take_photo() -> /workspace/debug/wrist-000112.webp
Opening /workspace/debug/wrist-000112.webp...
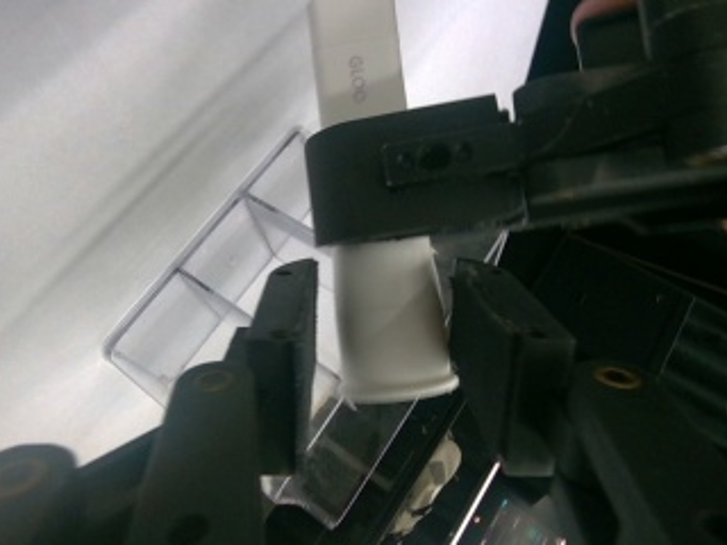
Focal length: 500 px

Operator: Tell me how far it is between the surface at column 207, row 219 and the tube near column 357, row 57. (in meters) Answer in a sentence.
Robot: Going straight from the surface at column 207, row 219 to the tube near column 357, row 57 covers 0.117 meters.
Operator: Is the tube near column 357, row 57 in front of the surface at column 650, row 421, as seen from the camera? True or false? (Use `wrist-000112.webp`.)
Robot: false
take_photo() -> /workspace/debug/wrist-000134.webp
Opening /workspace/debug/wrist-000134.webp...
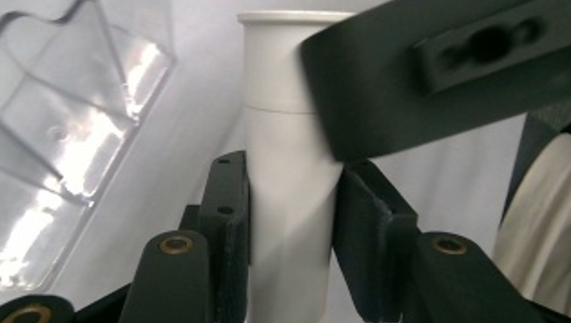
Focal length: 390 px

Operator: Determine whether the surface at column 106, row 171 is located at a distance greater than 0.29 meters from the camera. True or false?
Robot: false
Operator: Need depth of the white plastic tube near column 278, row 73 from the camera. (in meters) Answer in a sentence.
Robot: The z-distance from the camera to the white plastic tube near column 278, row 73 is 0.083 meters.
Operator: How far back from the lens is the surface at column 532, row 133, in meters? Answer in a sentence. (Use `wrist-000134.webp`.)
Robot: The surface at column 532, row 133 is at a depth of 0.300 meters.
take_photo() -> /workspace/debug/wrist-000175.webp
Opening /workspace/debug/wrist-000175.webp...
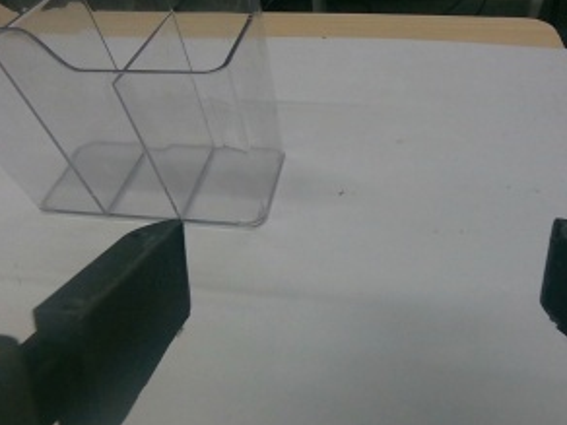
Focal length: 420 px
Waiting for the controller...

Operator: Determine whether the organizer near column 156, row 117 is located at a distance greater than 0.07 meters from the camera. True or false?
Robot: true
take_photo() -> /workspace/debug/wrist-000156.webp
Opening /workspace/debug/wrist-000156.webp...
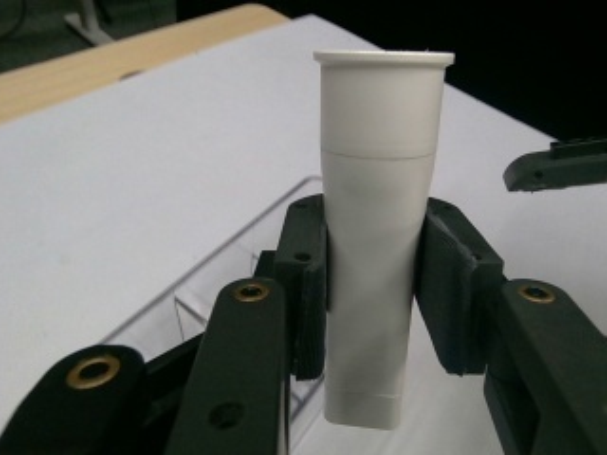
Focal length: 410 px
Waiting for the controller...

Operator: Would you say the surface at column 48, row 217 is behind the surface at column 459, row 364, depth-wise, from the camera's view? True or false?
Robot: true
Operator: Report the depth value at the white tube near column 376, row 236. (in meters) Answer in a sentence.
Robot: The white tube near column 376, row 236 sits 0.092 meters from the camera.
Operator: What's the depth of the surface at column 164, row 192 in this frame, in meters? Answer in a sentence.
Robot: Measured from the camera, the surface at column 164, row 192 is 0.313 meters away.
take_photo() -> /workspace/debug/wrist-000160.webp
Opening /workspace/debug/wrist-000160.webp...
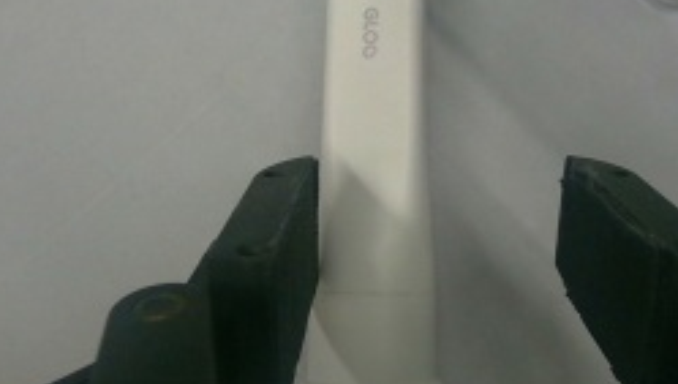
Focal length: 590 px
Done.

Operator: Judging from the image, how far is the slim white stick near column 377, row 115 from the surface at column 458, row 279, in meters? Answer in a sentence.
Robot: Measured in 3D, the distance from the slim white stick near column 377, row 115 to the surface at column 458, row 279 is 0.040 meters.
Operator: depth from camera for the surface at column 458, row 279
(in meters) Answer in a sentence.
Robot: The picture puts the surface at column 458, row 279 at a depth of 0.128 meters.
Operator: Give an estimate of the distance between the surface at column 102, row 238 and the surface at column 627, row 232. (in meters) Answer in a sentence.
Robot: The estimated distance from the surface at column 627, row 232 to the surface at column 102, row 238 is 0.117 meters.
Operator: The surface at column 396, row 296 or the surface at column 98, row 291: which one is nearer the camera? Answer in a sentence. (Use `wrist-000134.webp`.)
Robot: Between the surface at column 98, row 291 and the surface at column 396, row 296, the nearer to the camera turns out to be the surface at column 396, row 296.
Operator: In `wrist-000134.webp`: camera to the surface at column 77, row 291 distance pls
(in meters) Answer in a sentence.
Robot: The distance between the lens and the surface at column 77, row 291 is 0.153 meters.
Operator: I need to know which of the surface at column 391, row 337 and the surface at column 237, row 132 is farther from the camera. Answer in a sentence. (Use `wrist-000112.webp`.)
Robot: Out of the surface at column 391, row 337 and the surface at column 237, row 132, the one further from the camera is the surface at column 237, row 132.
